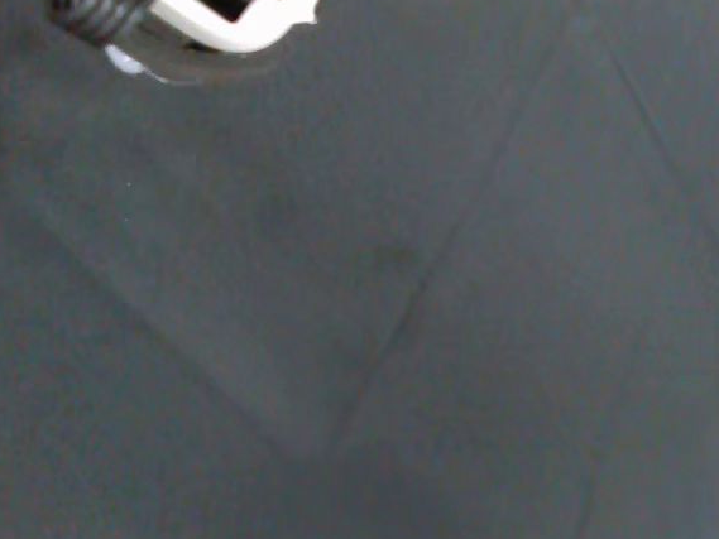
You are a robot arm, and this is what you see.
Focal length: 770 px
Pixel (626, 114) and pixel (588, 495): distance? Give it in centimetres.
29.5 centimetres
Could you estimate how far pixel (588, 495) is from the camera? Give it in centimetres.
53.0 centimetres
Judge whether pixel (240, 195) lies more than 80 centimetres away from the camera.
no
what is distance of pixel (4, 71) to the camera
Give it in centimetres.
29.6 centimetres
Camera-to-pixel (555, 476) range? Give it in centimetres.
50.8 centimetres
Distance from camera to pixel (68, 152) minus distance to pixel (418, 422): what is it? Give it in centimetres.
-11.8 centimetres
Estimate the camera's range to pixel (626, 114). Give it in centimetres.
61.4 centimetres
